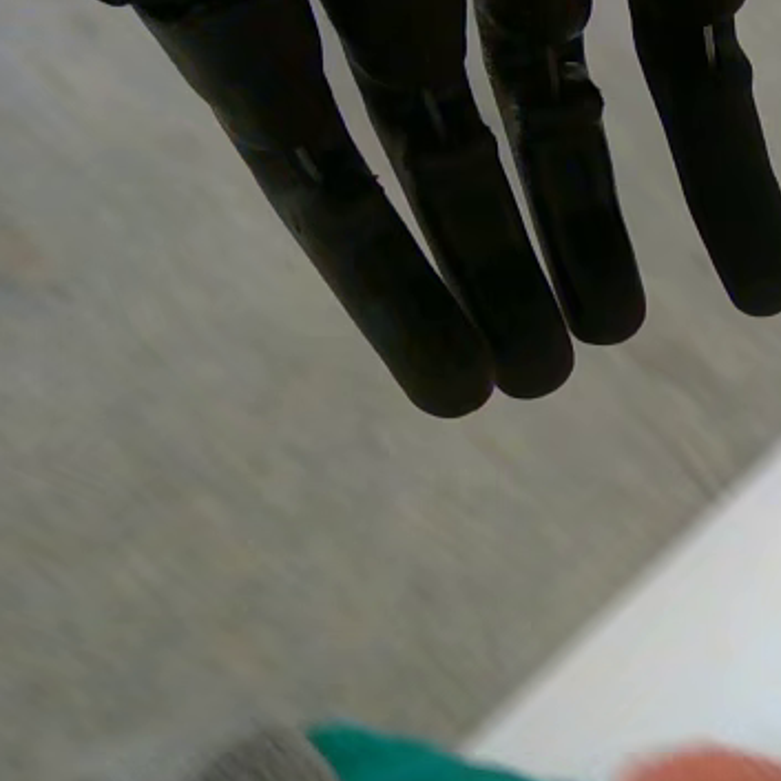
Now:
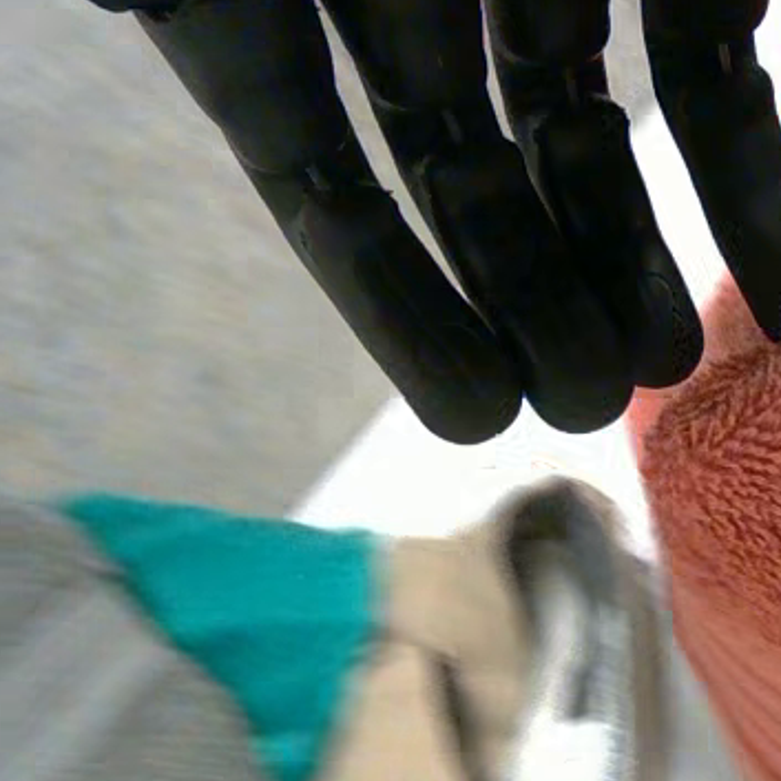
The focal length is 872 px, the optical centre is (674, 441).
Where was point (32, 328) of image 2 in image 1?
[269, 530]
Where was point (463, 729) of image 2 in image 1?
out of view
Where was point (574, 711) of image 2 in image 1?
out of view
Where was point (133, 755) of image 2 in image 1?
out of view
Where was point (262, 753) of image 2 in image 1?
out of view
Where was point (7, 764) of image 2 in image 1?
out of view
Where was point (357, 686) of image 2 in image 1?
out of view
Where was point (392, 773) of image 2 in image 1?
out of view
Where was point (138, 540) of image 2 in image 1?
out of view
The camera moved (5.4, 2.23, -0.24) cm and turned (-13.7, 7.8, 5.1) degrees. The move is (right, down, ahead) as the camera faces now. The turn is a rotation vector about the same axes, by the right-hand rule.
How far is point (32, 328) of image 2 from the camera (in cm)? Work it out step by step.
In image 1: (269, 530)
Lens distortion: too large to triangulate
Depth ≈ 50.6 cm
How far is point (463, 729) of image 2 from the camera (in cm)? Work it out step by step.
In image 1: out of view, so can't triangulate
Depth ≈ 25.7 cm
